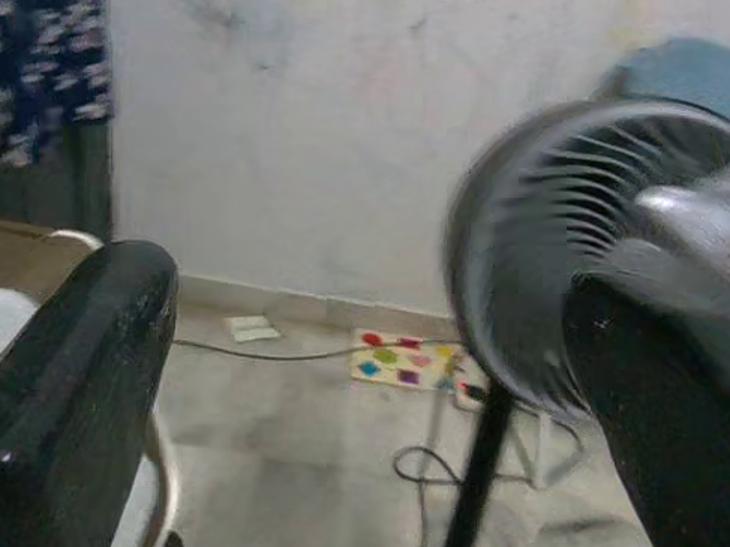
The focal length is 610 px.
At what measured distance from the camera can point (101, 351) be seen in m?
0.07

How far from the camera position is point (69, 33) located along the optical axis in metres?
0.97

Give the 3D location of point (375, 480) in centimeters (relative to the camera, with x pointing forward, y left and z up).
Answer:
(111.5, -1.7, -37.0)

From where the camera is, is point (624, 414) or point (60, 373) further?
point (624, 414)

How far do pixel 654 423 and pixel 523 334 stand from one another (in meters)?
0.43

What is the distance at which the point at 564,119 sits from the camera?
43.5 cm

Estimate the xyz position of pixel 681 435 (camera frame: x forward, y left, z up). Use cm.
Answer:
(7.5, -3.7, -1.9)

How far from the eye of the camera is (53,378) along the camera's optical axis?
0.199 feet

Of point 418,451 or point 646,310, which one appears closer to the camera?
point 646,310

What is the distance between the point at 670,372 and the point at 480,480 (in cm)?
68.5

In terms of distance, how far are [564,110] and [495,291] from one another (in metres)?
0.14

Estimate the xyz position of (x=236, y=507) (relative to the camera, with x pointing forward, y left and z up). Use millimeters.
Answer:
(1017, 214, -387)

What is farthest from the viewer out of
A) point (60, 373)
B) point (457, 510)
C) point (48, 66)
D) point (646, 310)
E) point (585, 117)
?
point (48, 66)

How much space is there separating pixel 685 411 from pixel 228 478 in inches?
42.60

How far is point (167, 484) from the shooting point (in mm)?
394

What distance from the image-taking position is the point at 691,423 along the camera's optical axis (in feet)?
0.24

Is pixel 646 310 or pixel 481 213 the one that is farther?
pixel 481 213

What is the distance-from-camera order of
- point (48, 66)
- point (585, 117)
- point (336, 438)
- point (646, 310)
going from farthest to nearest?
point (336, 438) > point (48, 66) > point (585, 117) > point (646, 310)

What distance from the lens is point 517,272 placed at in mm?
474

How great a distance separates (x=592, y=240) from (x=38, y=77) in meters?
0.76

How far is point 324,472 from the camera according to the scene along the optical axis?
3.650 ft

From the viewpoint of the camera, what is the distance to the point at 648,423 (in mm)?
82
